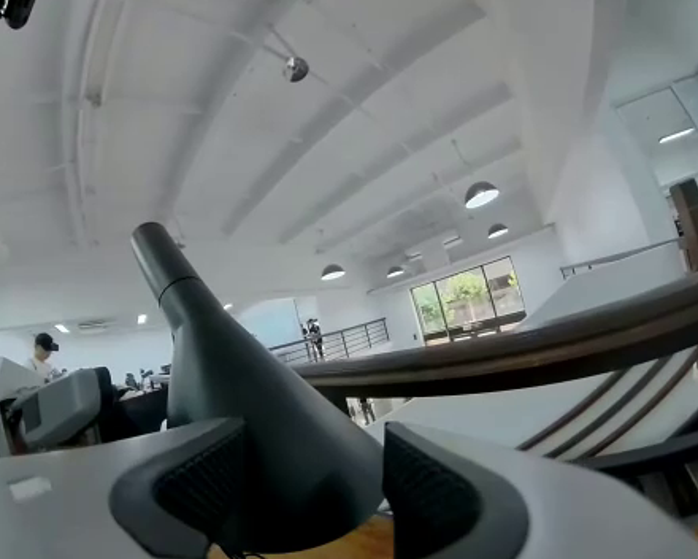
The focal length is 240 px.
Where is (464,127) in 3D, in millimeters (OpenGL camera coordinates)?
(2030, 2614, -3741)

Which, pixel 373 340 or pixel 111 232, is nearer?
pixel 111 232

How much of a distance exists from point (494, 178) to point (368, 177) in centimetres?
305.3

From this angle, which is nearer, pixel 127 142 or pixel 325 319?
pixel 127 142

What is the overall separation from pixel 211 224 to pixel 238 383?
17.753ft

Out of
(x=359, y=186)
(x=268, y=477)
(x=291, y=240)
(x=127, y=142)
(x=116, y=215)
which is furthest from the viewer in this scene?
(x=291, y=240)

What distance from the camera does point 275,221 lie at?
5273 mm

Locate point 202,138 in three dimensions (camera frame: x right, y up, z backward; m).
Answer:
(-1.790, 1.850, -2.518)

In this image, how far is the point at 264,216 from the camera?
4.96 m

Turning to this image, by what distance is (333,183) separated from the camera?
471.2 cm

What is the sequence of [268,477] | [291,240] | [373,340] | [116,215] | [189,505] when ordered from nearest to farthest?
[189,505], [268,477], [116,215], [291,240], [373,340]

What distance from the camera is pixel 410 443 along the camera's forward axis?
0.08 m

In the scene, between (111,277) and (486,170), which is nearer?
(111,277)

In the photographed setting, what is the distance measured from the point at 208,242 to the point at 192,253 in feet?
1.45

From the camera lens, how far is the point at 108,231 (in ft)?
10.22

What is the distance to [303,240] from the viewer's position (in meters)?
6.20

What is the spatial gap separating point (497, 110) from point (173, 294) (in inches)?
199.89

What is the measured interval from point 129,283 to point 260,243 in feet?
10.23

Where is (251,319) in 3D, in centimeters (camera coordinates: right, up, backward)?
(-251.2, -102.9, -579.7)

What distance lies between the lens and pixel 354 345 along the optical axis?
7.05m

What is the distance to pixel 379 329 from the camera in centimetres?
752.2

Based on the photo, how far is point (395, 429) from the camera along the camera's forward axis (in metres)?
0.10

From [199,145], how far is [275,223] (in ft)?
9.22
